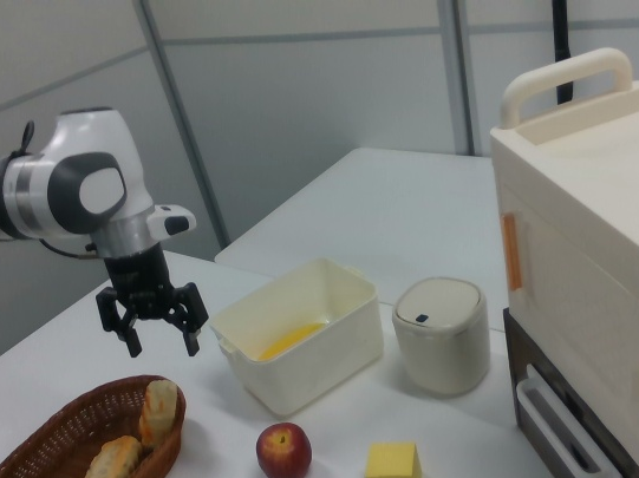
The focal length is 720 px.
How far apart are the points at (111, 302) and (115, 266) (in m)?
0.089
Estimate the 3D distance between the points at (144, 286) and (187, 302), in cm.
5.9
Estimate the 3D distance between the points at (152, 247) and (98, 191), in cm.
15.4
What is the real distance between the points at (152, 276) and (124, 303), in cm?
7.5
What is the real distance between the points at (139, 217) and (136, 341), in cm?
21.2
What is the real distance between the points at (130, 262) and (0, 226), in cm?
16.0
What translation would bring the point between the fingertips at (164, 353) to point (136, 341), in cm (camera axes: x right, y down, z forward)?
-4.3, -1.6, 0.9
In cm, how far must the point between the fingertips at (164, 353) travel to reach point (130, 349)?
4.9
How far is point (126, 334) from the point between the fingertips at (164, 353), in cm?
5.9
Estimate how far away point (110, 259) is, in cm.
94.5
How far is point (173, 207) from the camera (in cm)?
96.8
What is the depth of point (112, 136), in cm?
86.1
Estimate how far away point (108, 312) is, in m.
0.996
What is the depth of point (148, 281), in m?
0.937
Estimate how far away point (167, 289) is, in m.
0.963
